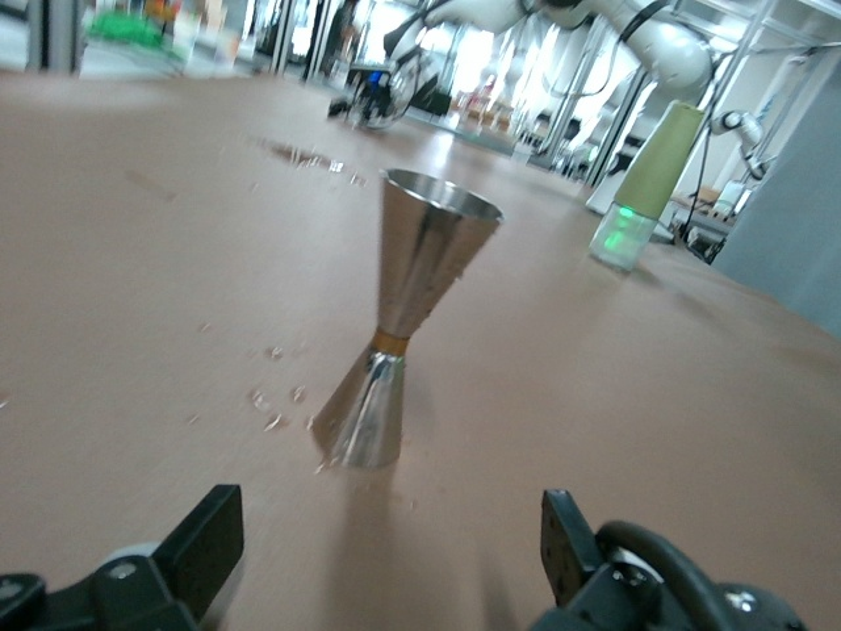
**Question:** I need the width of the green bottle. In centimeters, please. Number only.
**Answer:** 6.4

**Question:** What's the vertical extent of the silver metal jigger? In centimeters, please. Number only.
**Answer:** 11.6

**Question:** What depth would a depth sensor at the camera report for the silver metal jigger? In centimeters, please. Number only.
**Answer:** 17.0

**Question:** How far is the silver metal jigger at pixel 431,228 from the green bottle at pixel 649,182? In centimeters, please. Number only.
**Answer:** 62.9

